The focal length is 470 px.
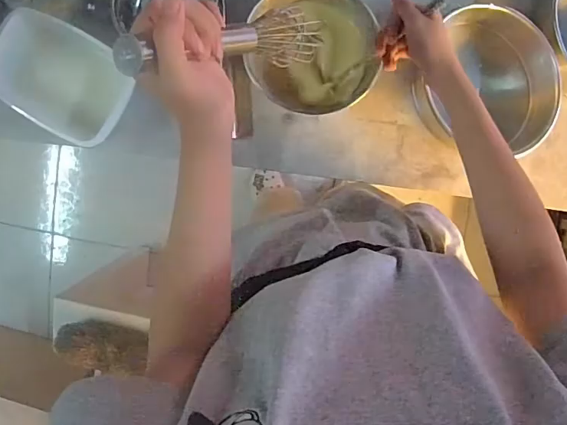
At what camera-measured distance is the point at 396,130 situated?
0.60m

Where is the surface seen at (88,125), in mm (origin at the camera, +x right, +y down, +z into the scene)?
(-269, -120, 605)

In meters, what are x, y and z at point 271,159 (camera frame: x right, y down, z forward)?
(-0.015, -0.067, 0.601)

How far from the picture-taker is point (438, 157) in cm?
59.4

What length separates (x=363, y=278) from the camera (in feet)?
1.07

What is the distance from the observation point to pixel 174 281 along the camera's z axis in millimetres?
340

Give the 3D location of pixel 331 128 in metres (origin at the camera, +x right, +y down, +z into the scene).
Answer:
(0.063, -0.107, 0.601)

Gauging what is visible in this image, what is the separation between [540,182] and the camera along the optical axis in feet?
1.97

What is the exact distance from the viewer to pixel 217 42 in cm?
29.2

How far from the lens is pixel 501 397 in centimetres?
22.0

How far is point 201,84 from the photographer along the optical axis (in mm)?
278

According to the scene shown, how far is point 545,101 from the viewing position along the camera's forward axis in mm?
546
